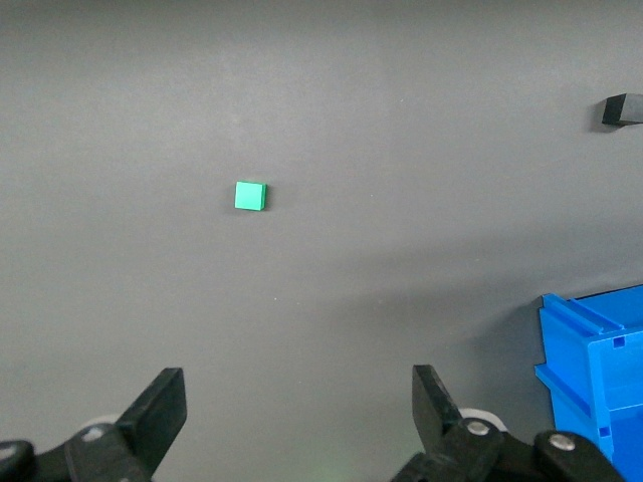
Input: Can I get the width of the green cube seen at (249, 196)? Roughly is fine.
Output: approximately 42 mm
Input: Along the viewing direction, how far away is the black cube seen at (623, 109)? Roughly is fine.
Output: approximately 507 mm
